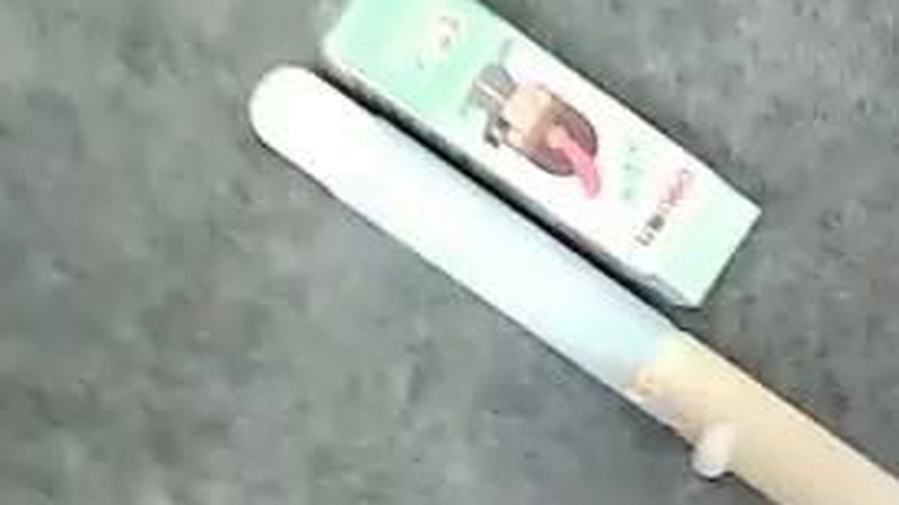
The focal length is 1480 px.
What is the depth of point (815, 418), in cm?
21.0
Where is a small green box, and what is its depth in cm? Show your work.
Position in the image: (421, 47)
Opposite edges: (352, 0), (725, 262)
Apparent size = √((725 - 352)² + (262 - 0)²) = 456 px
True size ≈ 6.1 cm
Distance = focal length · true size / apparent size = 1480 · 6.1 / 456 = 19.8 cm
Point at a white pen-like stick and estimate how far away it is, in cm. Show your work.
Position in the image: (743, 427)
Opposite edges: (656, 416), (705, 346)
Apparent size = √((705 - 656)² + (416 - 346)²) = 85 px
True size ≈ 1.2 cm
Distance = focal length · true size / apparent size = 1480 · 1.2 / 85 = 20.9 cm
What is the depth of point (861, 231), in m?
0.210
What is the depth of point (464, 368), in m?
0.205
